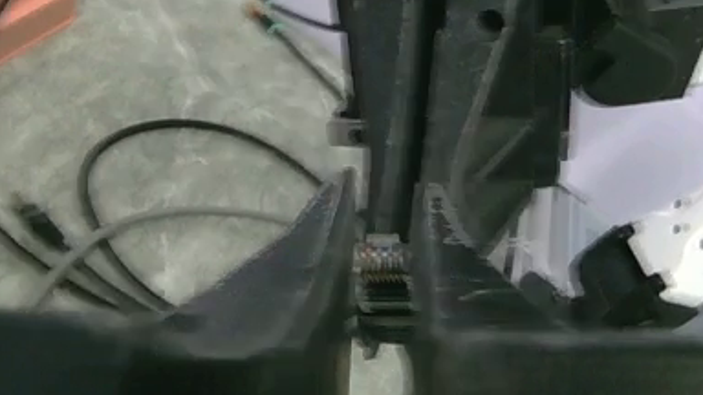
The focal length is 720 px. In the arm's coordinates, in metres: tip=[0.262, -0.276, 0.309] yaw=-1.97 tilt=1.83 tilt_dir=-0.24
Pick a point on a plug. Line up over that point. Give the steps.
Plug: at (381, 273)
Going straight down, the gripper lands: below the image
Error right in the image ~ 0.007 m
Error up in the image ~ -0.008 m (measured parallel to the ground, though from here the point appears above the landing spot)
Image right, in the arm's axes = (cos(yaw), sin(yaw)) = (cos(-1.97), sin(-1.97)) = (-0.389, -0.921)
Image up, in the arm's axes = (-sin(yaw), cos(yaw)) = (0.921, -0.389)
Move = error right * image right + error up * image up = 0.007 * (-0.389, -0.921) + (-0.008) * (0.921, -0.389) = (-0.010, -0.003) m
New position = tip + move = (0.262, -0.276) + (-0.010, -0.003) = (0.252, -0.279) m
Distance to move = sqrt((-0.010)**2 + (-0.003)**2) = 0.010 m
Lined up to begin with (within 0.02 m)? 0.010 < 0.02, so yes
